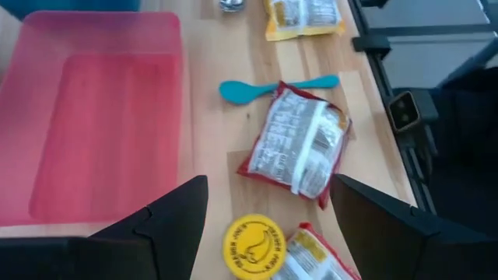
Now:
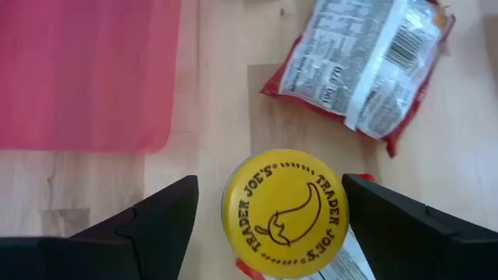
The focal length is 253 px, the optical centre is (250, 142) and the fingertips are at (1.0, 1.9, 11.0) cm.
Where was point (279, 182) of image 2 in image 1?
[250, 231]
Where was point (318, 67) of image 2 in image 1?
[271, 155]
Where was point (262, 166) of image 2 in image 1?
[241, 223]
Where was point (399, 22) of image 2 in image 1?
[317, 127]
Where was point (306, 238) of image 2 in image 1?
[264, 259]
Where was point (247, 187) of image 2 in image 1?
[234, 235]
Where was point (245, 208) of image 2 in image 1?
[233, 245]
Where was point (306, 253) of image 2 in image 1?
[264, 267]
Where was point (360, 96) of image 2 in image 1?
[298, 172]
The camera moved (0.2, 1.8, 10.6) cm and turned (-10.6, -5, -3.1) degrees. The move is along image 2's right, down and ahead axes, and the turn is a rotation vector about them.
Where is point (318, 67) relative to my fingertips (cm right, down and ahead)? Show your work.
Match in image 1: (271, 155)
Lens distortion: small
Without the rotation = (271, 155) rotated by (10.6, 5, 3.1) degrees = (294, 110)
Disparity in y = 110 - 67 = 43 px
Pixels from centre = 110 - 142 = -32 px
Depth = (focal length × move down - pixels from centre × move ahead) / disparity = (253 × 1.8 - (-32) × 10.6) / 43 = (455.4 - (-339.2)) / 43 = 794.6 / 43 = 18.5 cm
Right of the camera = (x - centre x) × depth / focal length = (318 - 250) × 18.5 / 253 = 5.0 cm
Down from the camera = (y - centre y) × depth / focal length = (67 - 142) × 18.5 / 253 = -5.5 cm
From the fingertips = (right, down, depth) - fingertips = (5.0, -5.5, 18.5) - (1.0, 1.9, 11.0) = (4.0, -7.4, 7.5) cm
Is that point where the fingertips would close? no
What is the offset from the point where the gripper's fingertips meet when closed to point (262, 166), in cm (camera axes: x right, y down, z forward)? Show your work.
Match in image 1: (241, 223)
Lens distortion: small
Without the rotation = (241, 223) rotated by (10.6, 5, 3.1) degrees = (260, 174)
Disparity in y = 174 - 166 = 8 px, too small to triangulate
Estimated depth ≈ 9.5 cm
Right of the camera = (x - centre x) × depth / focal length = (262 - 250) × 9.5 / 253 = 0.5 cm
Down from the camera = (y - centre y) × depth / focal length = (166 - 142) × 9.5 / 253 = 0.9 cm
From the fingertips = (right, down, depth) - fingertips = (0.5, 0.9, 9.5) - (1.0, 1.9, 11.0) = (-0.5, -1.0, -1.5) cm
Is that point where the fingertips would close? maybe
